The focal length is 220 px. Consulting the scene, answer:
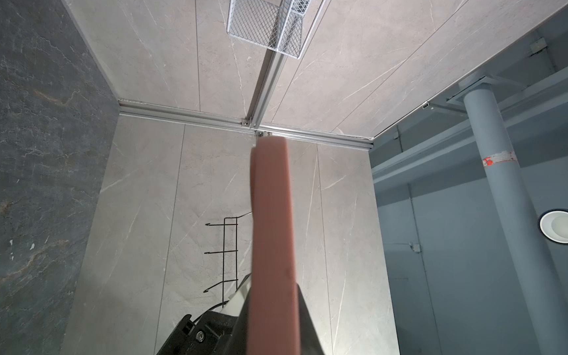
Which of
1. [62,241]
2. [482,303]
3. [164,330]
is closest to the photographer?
[62,241]

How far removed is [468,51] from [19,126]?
90.6 cm

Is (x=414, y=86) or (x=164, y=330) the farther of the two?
(x=414, y=86)

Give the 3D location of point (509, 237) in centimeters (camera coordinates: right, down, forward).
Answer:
(136.9, 33.9, 141.3)

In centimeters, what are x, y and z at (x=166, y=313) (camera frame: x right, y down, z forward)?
(-31.9, 34.2, 58.9)

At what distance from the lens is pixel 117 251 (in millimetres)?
591

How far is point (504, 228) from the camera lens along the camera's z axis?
4.758 ft

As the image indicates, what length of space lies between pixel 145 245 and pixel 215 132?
0.400 m

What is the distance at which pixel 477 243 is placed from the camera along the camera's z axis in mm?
2336

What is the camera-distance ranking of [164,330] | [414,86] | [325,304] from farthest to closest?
1. [325,304]
2. [414,86]
3. [164,330]

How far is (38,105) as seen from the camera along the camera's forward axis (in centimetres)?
34.1

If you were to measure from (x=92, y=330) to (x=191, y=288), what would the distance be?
0.236 metres

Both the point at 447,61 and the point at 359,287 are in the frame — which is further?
the point at 359,287

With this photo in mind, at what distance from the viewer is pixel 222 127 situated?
78.4 centimetres

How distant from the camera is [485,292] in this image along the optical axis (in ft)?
7.346

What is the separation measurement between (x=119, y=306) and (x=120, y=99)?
55.3cm

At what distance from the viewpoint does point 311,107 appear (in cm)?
73.9

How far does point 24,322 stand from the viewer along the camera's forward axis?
0.357 m

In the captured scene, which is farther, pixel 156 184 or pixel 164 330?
pixel 156 184

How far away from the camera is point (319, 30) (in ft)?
1.587

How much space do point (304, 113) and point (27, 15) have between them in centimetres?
64.5

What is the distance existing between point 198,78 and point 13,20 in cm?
35.1

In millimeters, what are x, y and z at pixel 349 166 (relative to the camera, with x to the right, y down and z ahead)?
(266, -45, 928)
